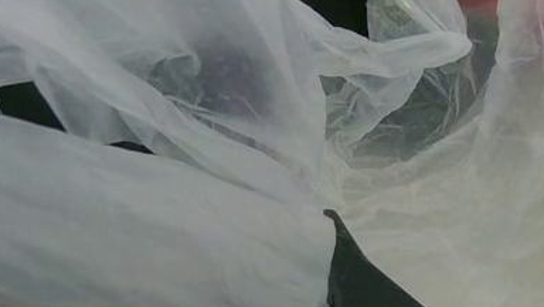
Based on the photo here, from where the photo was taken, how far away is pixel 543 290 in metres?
0.27

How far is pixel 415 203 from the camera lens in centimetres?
27.1

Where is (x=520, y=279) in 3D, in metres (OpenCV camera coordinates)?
(0.112, 0.056, 0.268)

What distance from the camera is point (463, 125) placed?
272mm

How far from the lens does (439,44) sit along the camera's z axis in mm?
227

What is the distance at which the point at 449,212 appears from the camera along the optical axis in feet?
0.89

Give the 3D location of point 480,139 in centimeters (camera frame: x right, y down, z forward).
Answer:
(9.5, -0.6, 27.3)

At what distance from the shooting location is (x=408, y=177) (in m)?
0.27

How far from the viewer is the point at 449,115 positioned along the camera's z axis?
27.2 cm

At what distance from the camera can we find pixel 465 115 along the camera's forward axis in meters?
0.27

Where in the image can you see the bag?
(6,161)
